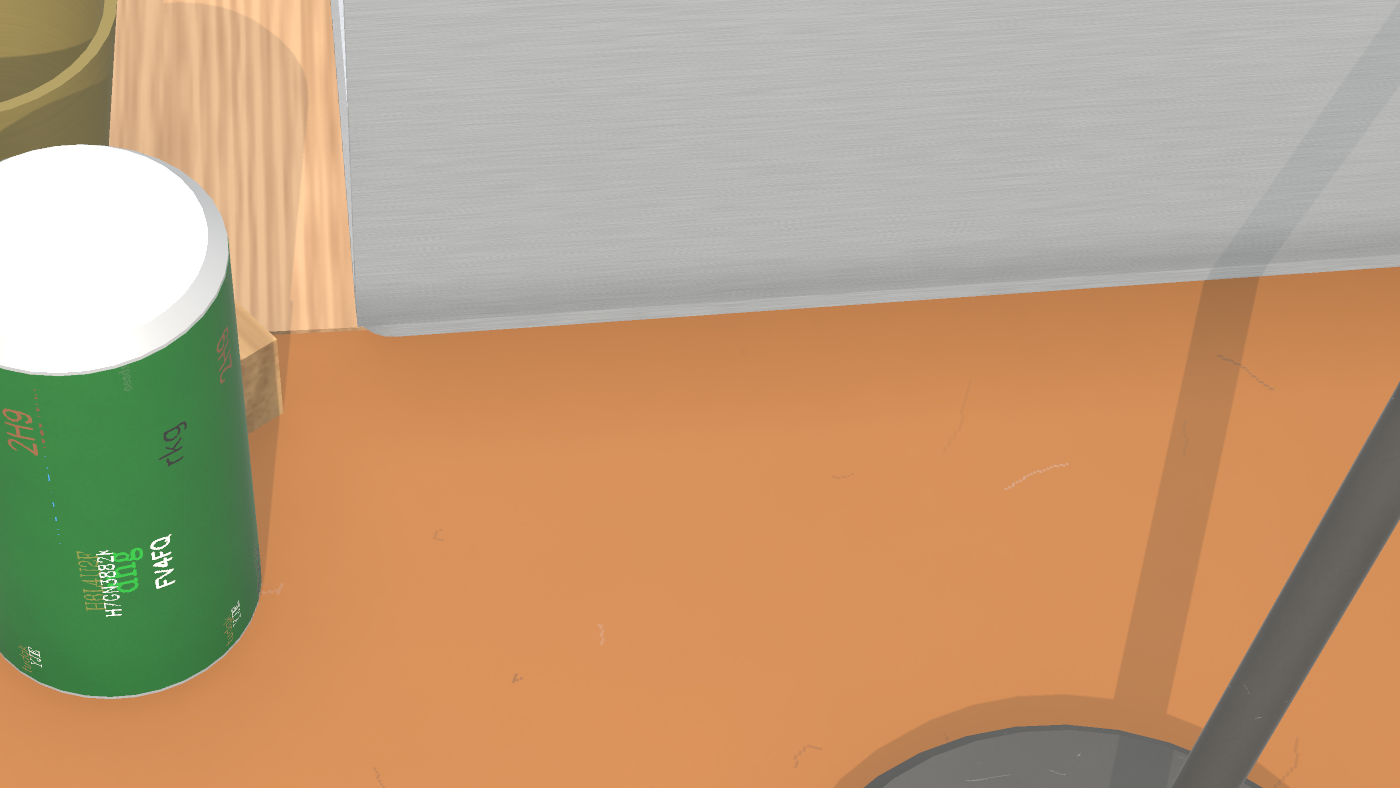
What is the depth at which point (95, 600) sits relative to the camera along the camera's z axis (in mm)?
753

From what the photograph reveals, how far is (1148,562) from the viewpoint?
0.824 meters

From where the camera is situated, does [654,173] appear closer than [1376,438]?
No

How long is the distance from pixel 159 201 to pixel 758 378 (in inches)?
7.53

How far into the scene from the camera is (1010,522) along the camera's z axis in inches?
32.70

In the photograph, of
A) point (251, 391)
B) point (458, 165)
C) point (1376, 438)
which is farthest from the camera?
point (251, 391)

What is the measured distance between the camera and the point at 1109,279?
34.51 inches

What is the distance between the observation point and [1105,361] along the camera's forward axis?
86.6 centimetres

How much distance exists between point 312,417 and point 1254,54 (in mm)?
254

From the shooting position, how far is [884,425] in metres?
0.849

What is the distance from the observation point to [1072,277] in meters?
0.874

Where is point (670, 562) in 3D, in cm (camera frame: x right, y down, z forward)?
(-0.7, 4.1, 81.9)

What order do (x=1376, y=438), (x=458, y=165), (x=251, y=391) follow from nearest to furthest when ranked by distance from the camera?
(x=1376, y=438), (x=458, y=165), (x=251, y=391)

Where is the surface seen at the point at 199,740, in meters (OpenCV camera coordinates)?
(-0.115, 0.080, 0.780)

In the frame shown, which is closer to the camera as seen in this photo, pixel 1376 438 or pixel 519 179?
pixel 1376 438

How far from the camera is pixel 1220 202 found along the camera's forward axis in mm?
830

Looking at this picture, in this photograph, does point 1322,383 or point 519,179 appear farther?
point 1322,383

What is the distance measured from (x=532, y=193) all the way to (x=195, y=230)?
9.1cm

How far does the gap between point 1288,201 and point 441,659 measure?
0.236 m

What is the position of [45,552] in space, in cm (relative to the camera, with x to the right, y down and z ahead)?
(-14.3, 3.5, 74.2)

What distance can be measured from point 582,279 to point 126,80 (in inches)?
6.33

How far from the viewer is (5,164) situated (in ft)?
2.388

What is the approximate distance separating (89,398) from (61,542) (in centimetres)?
4.9
